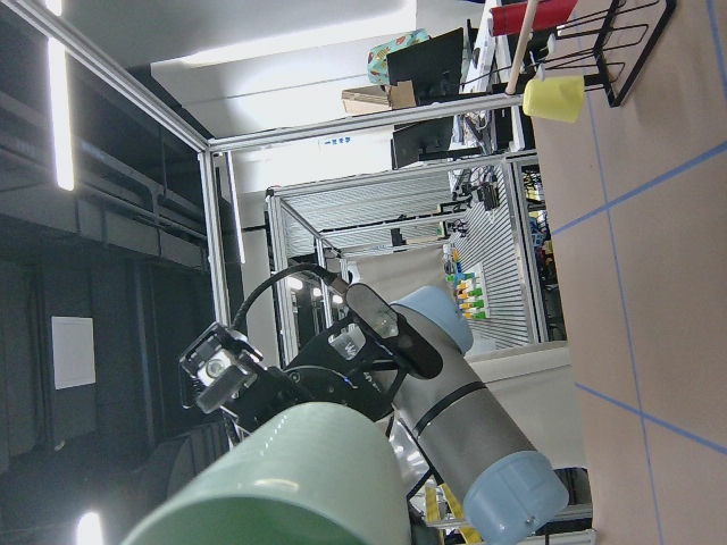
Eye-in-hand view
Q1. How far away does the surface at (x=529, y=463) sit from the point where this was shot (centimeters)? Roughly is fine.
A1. Roughly 43 cm.

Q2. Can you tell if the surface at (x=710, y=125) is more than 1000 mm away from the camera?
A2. No.

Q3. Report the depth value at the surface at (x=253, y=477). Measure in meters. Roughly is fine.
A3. Roughly 0.18 m.

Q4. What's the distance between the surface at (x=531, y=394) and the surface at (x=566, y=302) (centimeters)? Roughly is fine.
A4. Roughly 63 cm.

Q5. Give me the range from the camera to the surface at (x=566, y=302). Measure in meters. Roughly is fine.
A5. Roughly 1.37 m.

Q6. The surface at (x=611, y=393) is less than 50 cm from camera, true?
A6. No.

